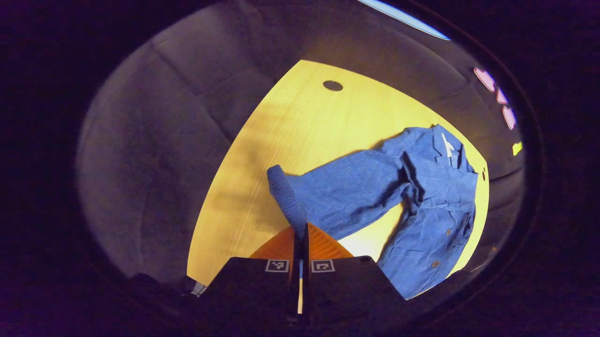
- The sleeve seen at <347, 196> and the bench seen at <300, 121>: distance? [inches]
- about 7 in
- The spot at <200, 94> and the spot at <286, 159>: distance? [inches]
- about 16 in
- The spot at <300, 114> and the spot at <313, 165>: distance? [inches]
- about 5 in
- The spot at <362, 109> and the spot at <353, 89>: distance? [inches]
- about 3 in
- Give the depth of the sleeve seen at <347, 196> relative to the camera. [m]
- about 0.23 m
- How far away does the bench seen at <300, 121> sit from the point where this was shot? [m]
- about 0.27 m
